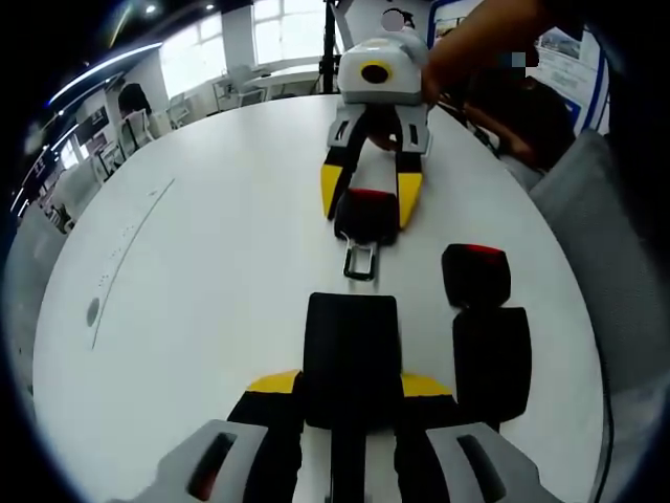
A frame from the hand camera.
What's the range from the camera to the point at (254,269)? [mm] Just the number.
169
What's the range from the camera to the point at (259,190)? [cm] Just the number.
22.8
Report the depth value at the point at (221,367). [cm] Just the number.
12.5
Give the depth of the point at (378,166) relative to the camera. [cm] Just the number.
25.2
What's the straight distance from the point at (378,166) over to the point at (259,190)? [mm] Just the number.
147
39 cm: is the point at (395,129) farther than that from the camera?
no
